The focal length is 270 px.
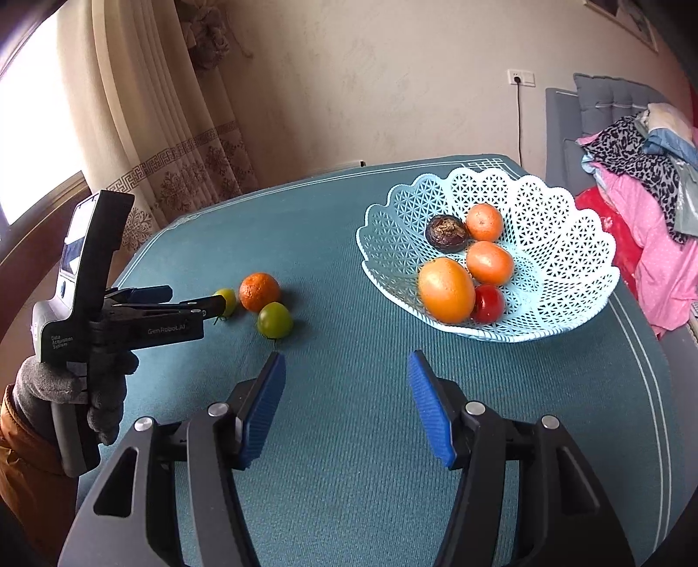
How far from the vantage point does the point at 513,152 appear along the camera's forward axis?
117.9 cm

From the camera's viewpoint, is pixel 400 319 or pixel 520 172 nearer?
pixel 400 319

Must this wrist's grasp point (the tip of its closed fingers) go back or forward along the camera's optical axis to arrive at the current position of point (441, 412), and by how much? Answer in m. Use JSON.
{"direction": "back", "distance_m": 0.054}

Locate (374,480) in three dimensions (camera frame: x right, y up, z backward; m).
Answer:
(0.017, -0.113, -0.128)

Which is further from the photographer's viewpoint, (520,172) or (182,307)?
(520,172)

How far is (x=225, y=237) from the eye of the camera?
0.394 metres

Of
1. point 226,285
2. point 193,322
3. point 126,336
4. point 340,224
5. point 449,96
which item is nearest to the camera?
point 126,336

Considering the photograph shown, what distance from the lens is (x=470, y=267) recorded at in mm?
200

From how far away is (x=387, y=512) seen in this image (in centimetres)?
11.1

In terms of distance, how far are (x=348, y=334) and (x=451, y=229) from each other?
0.132 m

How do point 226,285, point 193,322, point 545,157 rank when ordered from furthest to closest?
point 545,157, point 226,285, point 193,322

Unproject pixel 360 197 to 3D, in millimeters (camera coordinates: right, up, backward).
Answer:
(21, 136, -389)

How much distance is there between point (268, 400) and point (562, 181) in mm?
1701

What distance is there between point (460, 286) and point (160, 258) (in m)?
0.488

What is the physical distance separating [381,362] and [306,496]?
10.8 centimetres

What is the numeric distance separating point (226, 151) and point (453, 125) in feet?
3.900

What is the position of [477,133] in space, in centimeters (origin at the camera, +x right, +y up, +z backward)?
(70.1, 82.9, -114.5)

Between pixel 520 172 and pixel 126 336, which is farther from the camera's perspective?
pixel 520 172

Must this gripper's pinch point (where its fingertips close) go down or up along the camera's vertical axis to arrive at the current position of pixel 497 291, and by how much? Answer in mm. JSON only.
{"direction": "up", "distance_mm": 34}

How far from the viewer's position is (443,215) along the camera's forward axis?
0.245 m

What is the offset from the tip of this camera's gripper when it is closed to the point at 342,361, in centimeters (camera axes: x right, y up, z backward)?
(-0.4, -1.9, -6.6)

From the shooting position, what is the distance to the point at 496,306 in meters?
0.170

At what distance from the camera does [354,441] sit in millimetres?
149

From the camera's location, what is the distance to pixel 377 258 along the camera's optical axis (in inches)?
8.31

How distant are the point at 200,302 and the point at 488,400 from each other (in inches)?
8.88

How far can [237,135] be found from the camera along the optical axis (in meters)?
1.153

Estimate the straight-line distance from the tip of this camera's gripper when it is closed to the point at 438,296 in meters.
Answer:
0.070
